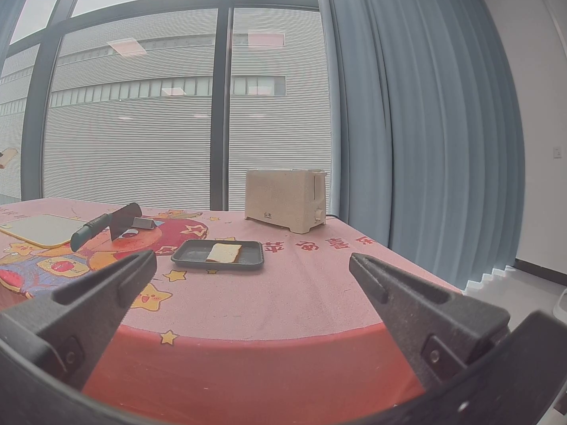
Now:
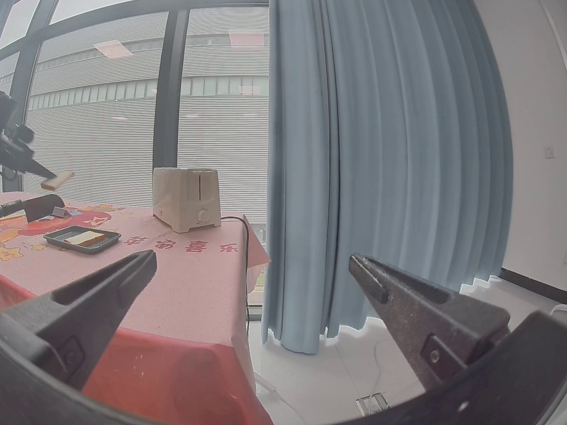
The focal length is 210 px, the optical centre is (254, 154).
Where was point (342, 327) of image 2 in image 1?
hidden
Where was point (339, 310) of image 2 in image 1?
hidden
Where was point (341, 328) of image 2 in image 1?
hidden
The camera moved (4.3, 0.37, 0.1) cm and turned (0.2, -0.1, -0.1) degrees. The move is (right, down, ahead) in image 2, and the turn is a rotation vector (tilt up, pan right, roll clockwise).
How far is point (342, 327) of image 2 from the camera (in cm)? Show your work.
In image 1: hidden, so can't triangulate
Estimated depth ≈ 44.3 cm
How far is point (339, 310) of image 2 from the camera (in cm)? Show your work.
In image 1: hidden, so can't triangulate
Estimated depth ≈ 43.1 cm
